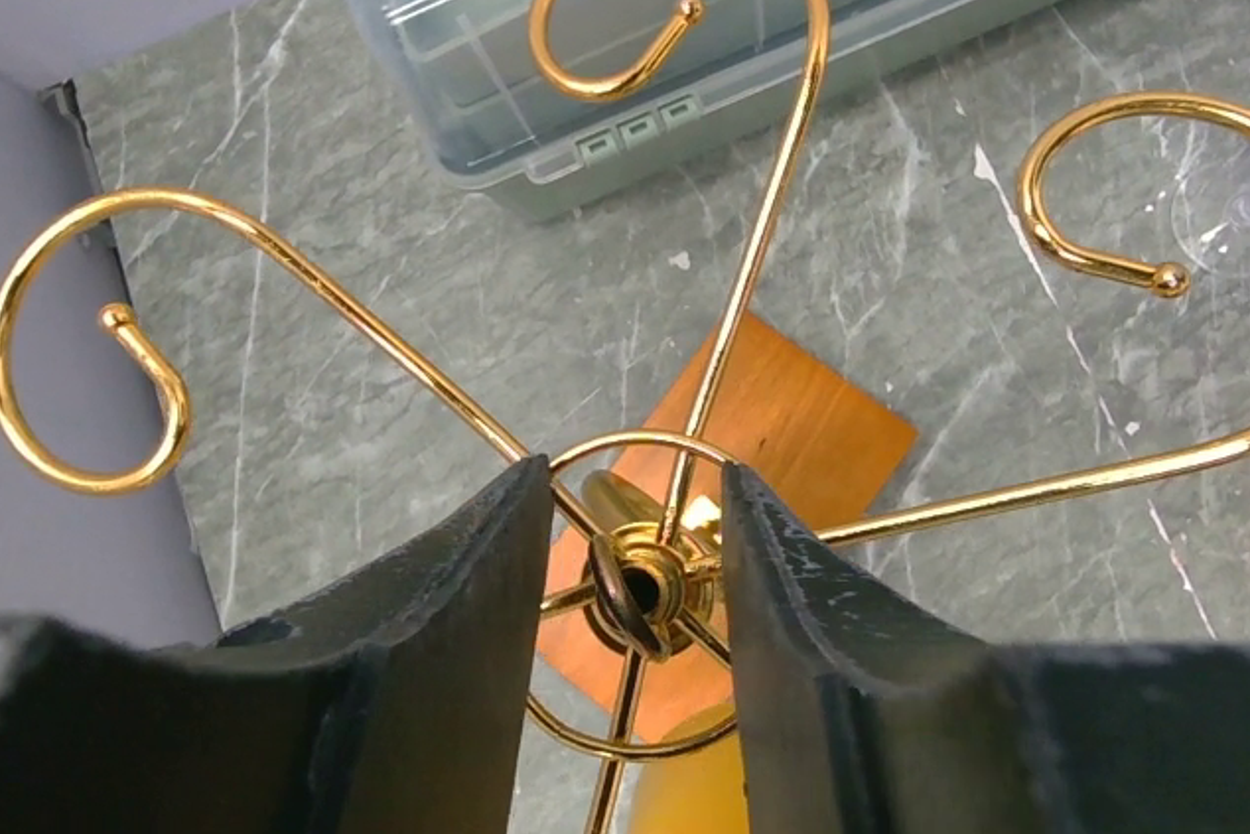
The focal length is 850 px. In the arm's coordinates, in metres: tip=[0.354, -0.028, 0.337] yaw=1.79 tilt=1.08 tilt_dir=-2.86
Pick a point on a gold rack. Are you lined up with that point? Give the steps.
Gold rack: at (679, 570)
Going straight down, the gripper lands at: (722, 524)
Offset right in the image ≈ 0.008 m (measured in the arm's xy plane; from this camera angle, the point appears left of the landing spot)
Offset up in the image ≈ -0.015 m
Image right, in the arm's axes = (cos(yaw), sin(yaw)) = (cos(1.79), sin(1.79)) = (-0.217, 0.976)
Image up, in the arm's axes = (-sin(yaw), cos(yaw)) = (-0.976, -0.217)
Move = offset right × image right + offset up × image up = 0.008 × (-0.217, 0.976) + (-0.015) × (-0.976, -0.217) = (0.013, 0.011) m
New position = tip + move = (0.354, -0.028) + (0.013, 0.011) = (0.367, -0.017) m
Length of the move = √(0.013² + 0.011²) = 0.017 m
Lined up (within 0.02 m)? 0.017 < 0.02, so yes
